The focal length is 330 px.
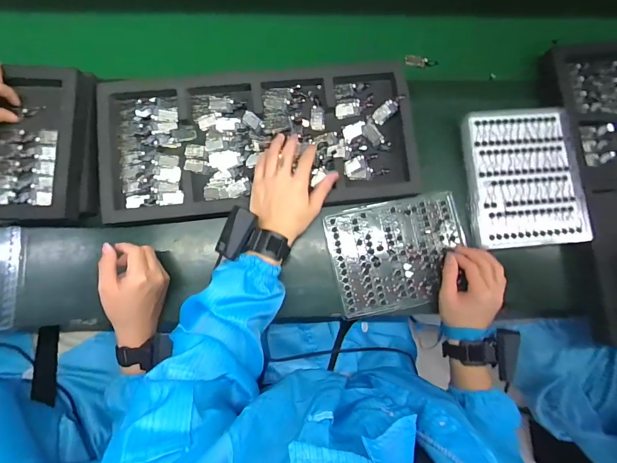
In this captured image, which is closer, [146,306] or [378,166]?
[146,306]

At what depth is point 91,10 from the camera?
0.637 meters

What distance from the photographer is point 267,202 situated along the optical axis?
1.549 feet

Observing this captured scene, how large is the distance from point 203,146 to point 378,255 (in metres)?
0.329

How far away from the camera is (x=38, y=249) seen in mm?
505

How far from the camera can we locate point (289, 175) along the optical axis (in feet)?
1.589

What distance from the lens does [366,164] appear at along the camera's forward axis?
1.757ft

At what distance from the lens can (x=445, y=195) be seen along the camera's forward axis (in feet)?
1.839

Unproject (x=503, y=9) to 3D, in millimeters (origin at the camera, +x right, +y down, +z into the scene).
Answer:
(401, -457, 686)

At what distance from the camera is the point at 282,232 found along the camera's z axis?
18.84 inches

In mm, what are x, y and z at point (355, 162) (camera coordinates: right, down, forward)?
(76, -112, 538)

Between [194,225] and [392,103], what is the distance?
1.221ft

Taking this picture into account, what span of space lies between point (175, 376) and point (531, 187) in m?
0.587

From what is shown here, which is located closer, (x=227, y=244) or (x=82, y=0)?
(x=227, y=244)

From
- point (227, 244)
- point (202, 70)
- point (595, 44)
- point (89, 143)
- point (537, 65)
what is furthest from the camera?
point (202, 70)

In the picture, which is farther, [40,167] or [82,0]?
[82,0]

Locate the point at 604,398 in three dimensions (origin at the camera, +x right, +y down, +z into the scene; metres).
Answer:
(0.575, 0.325, 0.649)

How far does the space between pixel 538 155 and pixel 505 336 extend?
301 mm

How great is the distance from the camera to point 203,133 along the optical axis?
1.745 feet

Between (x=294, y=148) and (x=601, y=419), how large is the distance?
77.5 cm

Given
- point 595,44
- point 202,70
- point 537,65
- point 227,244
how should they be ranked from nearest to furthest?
point 227,244, point 595,44, point 537,65, point 202,70

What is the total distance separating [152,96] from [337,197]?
335mm

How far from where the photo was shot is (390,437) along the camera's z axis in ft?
0.876
